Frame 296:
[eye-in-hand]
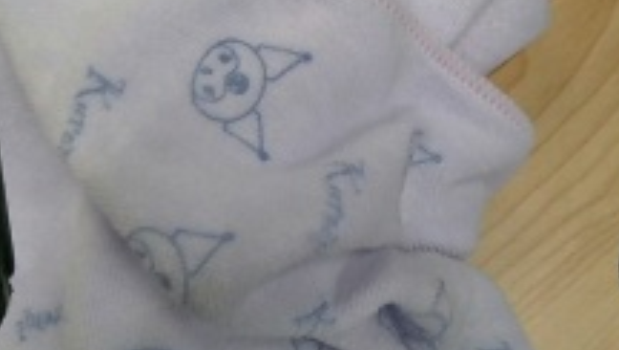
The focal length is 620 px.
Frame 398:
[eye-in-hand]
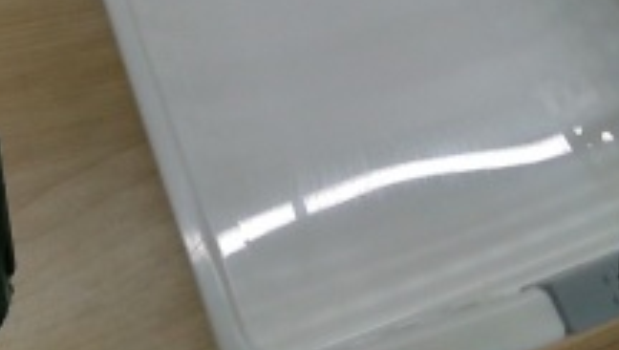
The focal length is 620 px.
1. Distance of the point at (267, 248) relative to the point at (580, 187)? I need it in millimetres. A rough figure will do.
~113 millimetres.
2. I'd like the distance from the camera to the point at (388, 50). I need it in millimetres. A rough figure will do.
~242 millimetres.
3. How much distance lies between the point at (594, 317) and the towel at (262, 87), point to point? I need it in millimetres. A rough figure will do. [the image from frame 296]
~164 millimetres.
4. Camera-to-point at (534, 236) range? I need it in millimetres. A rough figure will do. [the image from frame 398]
~221 millimetres.
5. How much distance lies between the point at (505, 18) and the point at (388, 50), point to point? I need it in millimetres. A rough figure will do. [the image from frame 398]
~52 millimetres.
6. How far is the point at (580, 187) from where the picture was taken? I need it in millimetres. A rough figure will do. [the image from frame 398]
~230 millimetres.
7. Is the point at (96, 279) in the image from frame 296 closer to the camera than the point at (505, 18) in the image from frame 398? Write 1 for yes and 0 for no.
1
